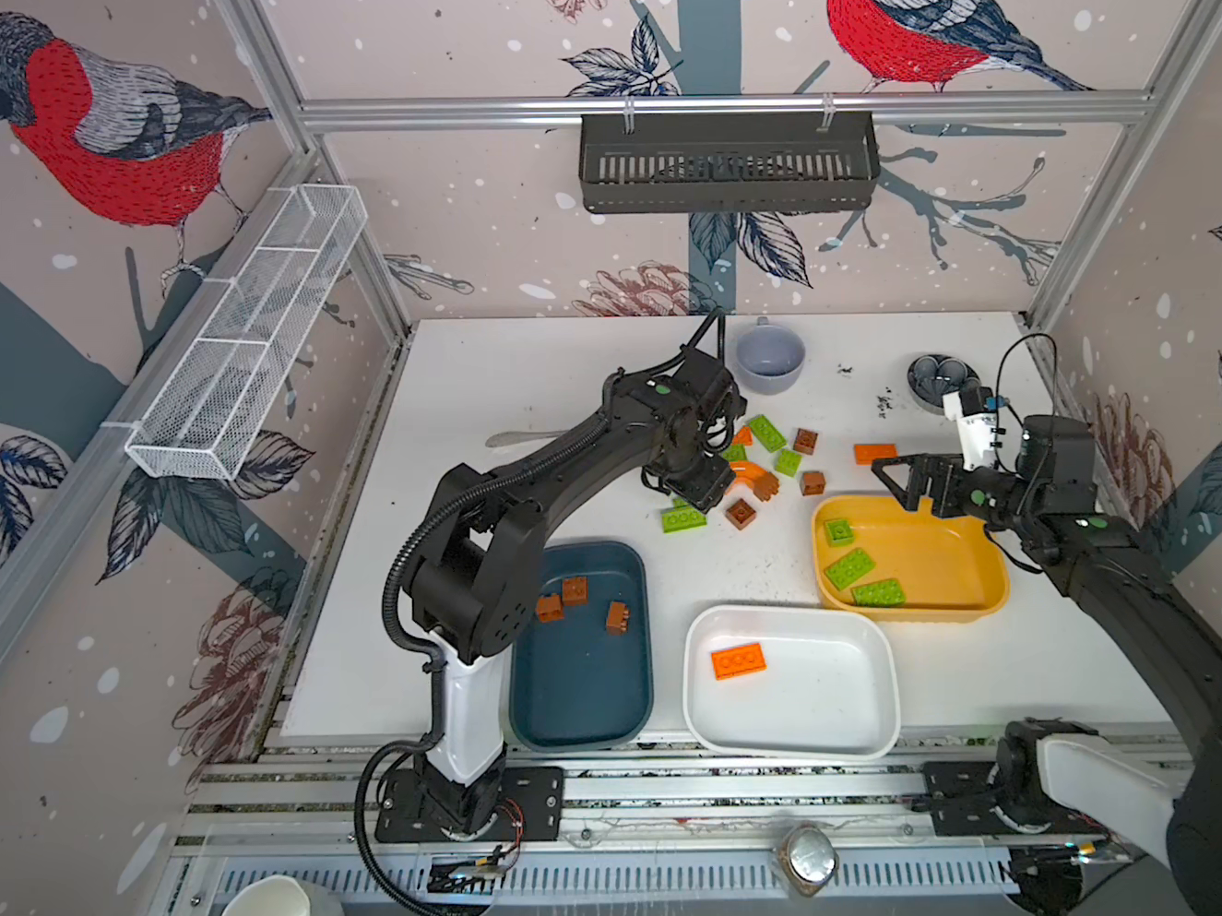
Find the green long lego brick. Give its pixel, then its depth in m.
(888, 592), 0.897 m
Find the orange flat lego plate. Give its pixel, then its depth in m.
(730, 661), 0.839 m
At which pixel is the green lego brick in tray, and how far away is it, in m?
(859, 563), 0.926 m
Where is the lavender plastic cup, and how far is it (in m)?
(770, 357), 1.135 m
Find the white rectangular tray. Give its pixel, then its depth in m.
(760, 679), 0.830 m
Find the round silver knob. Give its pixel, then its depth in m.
(806, 849), 0.624 m
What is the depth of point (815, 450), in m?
1.051
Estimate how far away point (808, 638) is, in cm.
86.8
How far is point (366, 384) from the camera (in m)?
1.209
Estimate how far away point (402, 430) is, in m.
1.103
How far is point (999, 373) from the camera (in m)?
1.142
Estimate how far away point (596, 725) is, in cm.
78.6
